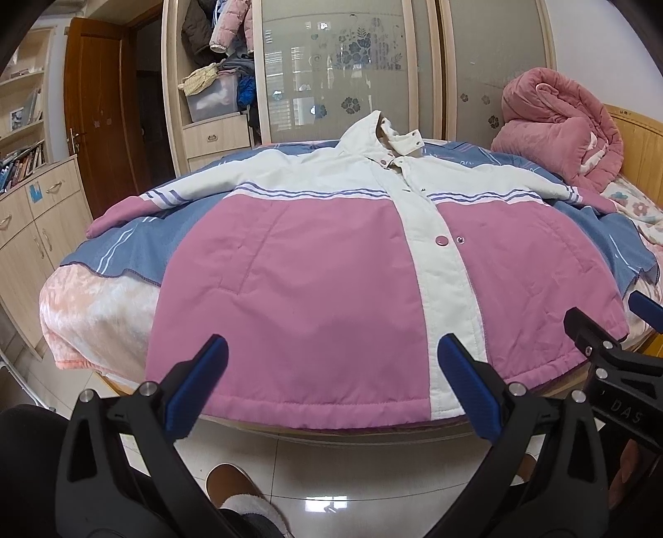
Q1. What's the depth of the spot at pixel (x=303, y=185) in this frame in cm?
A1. 38.4 cm

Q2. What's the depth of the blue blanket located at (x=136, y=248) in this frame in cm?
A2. 27.0 cm

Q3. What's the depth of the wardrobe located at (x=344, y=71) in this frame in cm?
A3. 101.2 cm

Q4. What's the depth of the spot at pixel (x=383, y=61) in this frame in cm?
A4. 97.1 cm

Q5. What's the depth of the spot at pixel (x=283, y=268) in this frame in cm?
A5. 22.3 cm

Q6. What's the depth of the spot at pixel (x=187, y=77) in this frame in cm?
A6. 103.2 cm

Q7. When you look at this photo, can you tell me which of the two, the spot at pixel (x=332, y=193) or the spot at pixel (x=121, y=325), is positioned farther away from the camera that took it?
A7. the spot at pixel (x=332, y=193)

